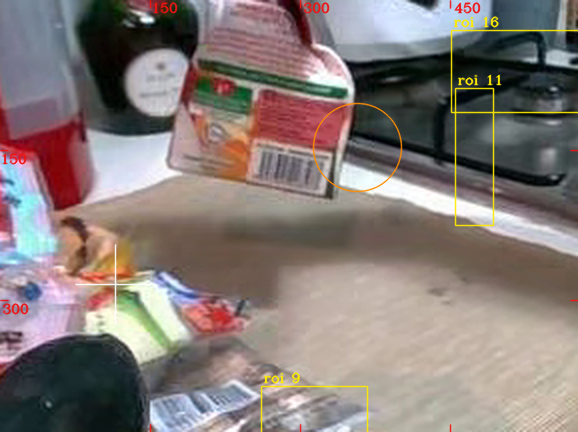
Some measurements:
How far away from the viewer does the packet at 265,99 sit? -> It's about 29.4 centimeters away.
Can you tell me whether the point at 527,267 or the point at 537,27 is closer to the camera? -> Looks like the point at 527,267.
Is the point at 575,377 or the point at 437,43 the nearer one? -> Should be the point at 575,377.
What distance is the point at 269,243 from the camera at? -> Somewhere near 42.5 centimeters.
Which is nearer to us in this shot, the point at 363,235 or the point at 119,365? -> Closer: the point at 119,365
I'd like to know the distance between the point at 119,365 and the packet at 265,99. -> About 21.1 centimeters apart.
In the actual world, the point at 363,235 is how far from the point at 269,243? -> About 5.0 centimeters.
